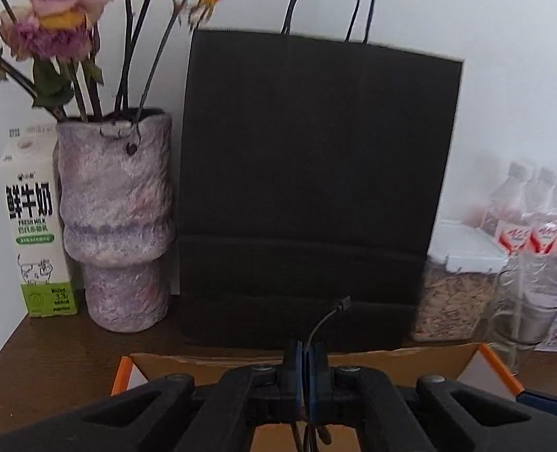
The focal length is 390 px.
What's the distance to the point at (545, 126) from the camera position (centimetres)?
44.3 cm
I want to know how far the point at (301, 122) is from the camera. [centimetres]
34.5 cm
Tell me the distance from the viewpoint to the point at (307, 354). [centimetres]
11.7 cm
